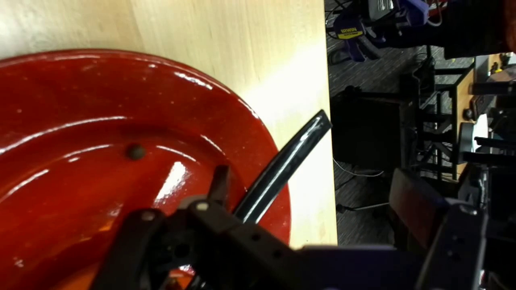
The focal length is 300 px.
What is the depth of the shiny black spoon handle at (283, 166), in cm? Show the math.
Physical size ≈ 1.4 cm
Endpoints: (273, 158), (293, 174)
Apparent size = √((293 - 273)² + (174 - 158)²) = 26 px
Depth = focal length × physical size / apparent size = 300 × 1.4 / 26 = 16.2 cm
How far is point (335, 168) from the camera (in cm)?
220.3
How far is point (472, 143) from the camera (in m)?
1.851
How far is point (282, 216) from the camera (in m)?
0.237
